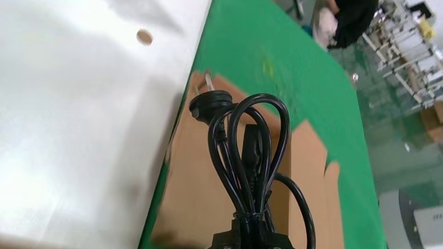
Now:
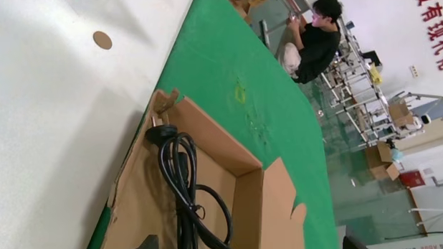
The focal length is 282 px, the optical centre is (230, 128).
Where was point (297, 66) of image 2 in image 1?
[334, 31]
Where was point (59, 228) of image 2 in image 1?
[133, 180]
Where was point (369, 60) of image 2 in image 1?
[418, 13]
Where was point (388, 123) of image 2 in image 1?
out of view
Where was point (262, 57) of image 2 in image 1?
[288, 29]
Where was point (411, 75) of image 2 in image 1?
out of view
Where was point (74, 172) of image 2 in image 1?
[137, 141]
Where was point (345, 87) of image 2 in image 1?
[391, 47]
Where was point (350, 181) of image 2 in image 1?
[404, 145]
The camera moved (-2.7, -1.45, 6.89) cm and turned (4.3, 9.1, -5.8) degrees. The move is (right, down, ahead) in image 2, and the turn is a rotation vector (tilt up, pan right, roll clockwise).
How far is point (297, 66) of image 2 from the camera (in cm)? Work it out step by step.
Match in image 1: (334, 31)
Lens distortion: small
Corrected for the turn = (334, 31) rotated by (-4.3, -9.1, 5.8) degrees = (291, 66)
Disparity in x = 291 − 297 = -6 px, too small to triangulate
Depth by eye ≈ 242.6 cm
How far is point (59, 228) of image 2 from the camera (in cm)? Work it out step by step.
Match in image 1: (133, 180)
Lens distortion: small
Corrected for the turn = (133, 180) rotated by (-4.3, -9.1, 5.8) degrees = (71, 193)
Disparity in y = 193 − 228 = -35 px
Pixels from centre = 193 − 128 = 65 px
Depth = (focal length × move down − pixels from centre × move ahead) ÷ disparity = (282 × (-1.45) − 65 × 6.89) ÷ (-35) = (-408.9 − 447.85) ÷ (-35) = -856.75 ÷ (-35) = 24.5 cm
